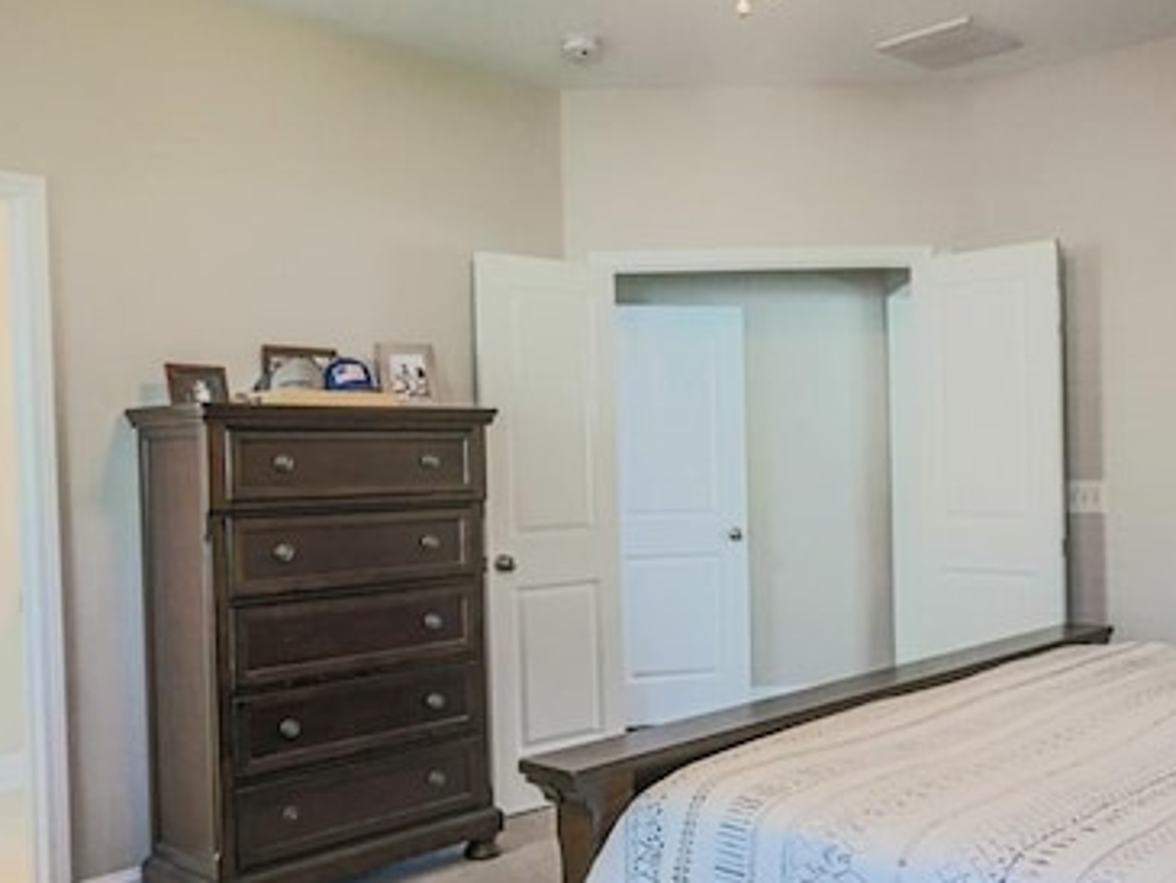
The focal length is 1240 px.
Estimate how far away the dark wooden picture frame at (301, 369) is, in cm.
366.2
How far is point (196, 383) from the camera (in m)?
3.463
